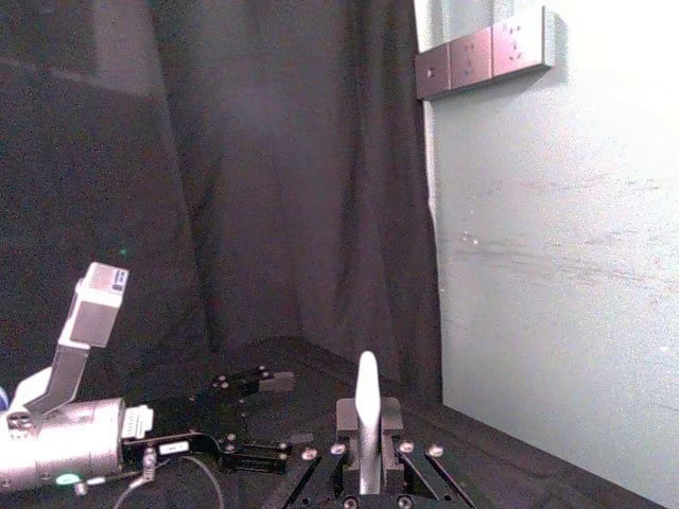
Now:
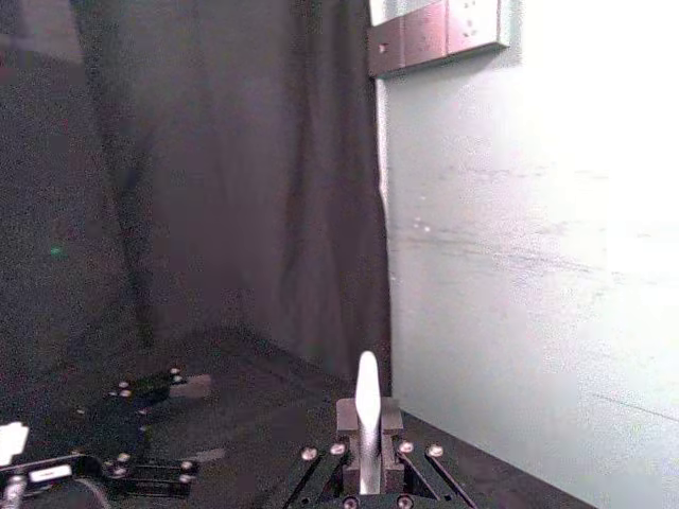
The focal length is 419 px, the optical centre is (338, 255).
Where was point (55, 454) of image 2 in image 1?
[177, 432]
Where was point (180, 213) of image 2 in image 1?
[245, 229]
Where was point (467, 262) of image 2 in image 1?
[516, 272]
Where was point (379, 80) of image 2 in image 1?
[426, 102]
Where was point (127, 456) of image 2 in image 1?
[234, 436]
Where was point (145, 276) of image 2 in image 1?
[214, 287]
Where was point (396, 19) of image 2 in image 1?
[442, 45]
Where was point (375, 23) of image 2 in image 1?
[421, 50]
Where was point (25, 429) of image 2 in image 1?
[151, 411]
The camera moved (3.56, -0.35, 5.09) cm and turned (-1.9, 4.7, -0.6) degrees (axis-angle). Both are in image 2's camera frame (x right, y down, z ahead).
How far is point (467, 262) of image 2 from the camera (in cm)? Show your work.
In image 1: (516, 272)
Lens distortion: small
With the camera's turn undone = (516, 272) rotated by (1.9, -4.7, 0.6) degrees = (476, 259)
Disparity in x = 476 − 467 = 9 px, too small to triangulate
Estimated depth ≈ 76.1 cm
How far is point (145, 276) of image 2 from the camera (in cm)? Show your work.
In image 1: (214, 287)
Lens distortion: small
With the camera's turn undone = (214, 287) rotated by (1.9, -4.7, 0.6) degrees = (176, 272)
Disparity in x = 176 − 145 = 31 px
Pixels from centre = 176 − 338 = -162 px
Depth = (focal length × move right − pixels from centre × move ahead) ÷ disparity = (419 × 3.56 − (-162) × 5.09) ÷ 31 = (1491.64 − (-824.58)) ÷ 31 = 2316.22 ÷ 31 = 74.7 cm
